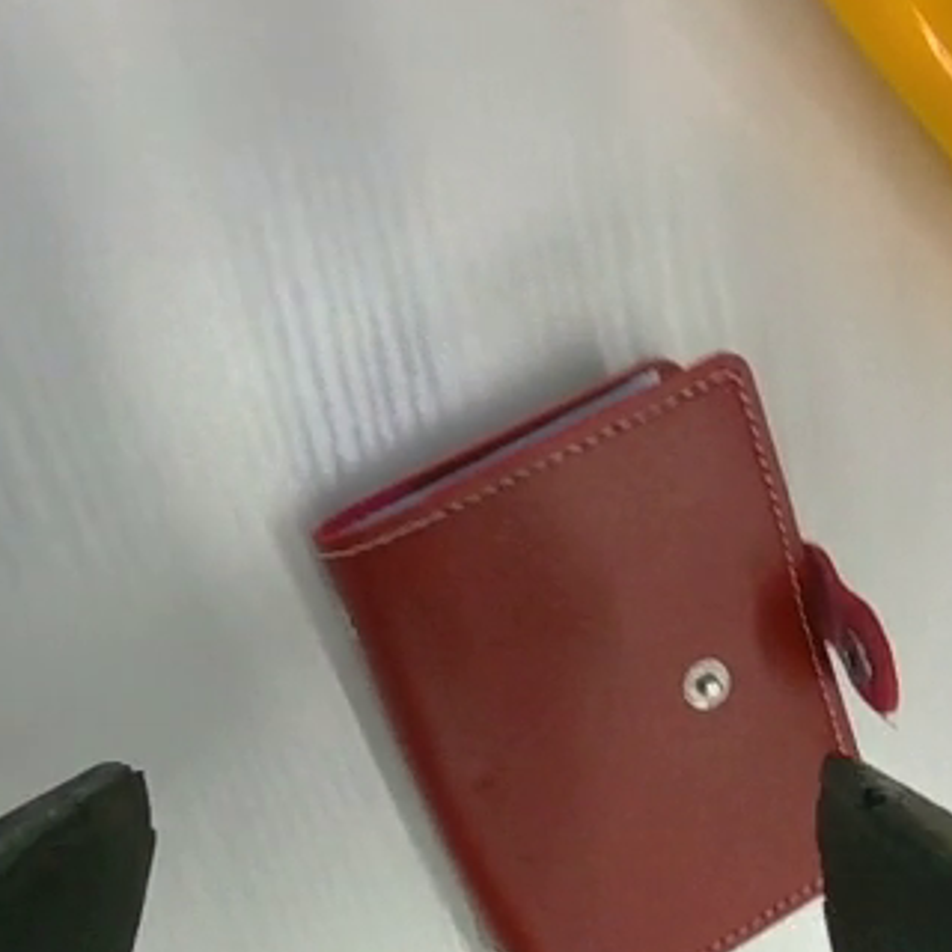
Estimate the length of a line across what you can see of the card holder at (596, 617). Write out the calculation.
True span: about 8.0 cm
Edges: (423, 788), (844, 586)
Span in pixels = sqrt((844 - 423)^2 + (788 - 586)^2) = 467 px
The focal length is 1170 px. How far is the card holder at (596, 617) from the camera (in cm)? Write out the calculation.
Depth = focal length * true span / span in pixels = 1170 * 8.0 / 467 = 20.0 cm
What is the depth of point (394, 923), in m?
0.210
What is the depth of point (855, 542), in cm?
24.5
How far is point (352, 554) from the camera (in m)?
0.177
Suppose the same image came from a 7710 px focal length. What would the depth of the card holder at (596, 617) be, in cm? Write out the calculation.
Depth = focal length * true span / span in pixels = 7710 * 8.0 / 467 = 132.1 cm
